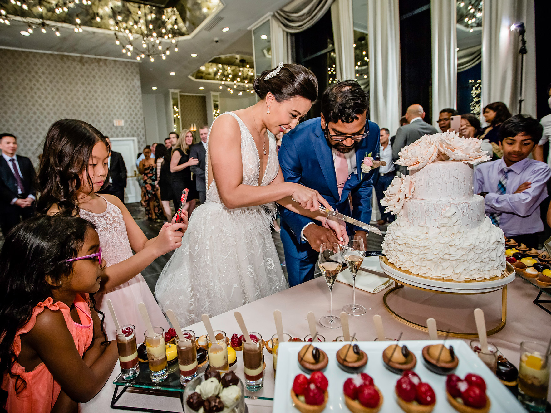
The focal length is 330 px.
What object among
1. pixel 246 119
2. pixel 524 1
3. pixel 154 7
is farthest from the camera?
pixel 154 7

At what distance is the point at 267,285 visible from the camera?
6.75ft

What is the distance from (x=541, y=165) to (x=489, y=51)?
2.49 m

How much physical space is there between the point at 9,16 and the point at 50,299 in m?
8.68

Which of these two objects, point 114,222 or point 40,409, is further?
point 114,222

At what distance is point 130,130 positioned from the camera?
1037 cm

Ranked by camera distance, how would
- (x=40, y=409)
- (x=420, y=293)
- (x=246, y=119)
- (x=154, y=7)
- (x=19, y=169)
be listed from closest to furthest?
(x=40, y=409), (x=420, y=293), (x=246, y=119), (x=19, y=169), (x=154, y=7)

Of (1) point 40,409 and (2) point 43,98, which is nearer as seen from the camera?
(1) point 40,409

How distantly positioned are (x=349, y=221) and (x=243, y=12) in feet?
24.2

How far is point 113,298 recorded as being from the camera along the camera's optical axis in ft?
5.43

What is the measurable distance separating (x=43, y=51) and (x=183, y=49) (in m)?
3.67

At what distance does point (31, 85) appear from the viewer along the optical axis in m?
8.92

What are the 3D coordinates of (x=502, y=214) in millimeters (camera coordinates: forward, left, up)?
(2588, -1813, -64)

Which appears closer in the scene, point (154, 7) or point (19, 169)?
point (19, 169)

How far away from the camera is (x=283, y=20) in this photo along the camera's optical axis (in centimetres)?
747

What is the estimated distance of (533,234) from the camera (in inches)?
101

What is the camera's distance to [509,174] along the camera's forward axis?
264 cm

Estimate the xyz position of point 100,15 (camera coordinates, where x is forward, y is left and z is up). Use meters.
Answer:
(7.78, 4.12, 4.50)

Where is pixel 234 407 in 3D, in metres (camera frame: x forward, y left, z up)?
(0.68, 0.08, -0.42)

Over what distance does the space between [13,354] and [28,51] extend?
35.0 ft

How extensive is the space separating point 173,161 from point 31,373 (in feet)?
19.0

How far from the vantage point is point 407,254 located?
1278mm

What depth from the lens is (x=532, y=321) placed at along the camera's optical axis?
120 cm
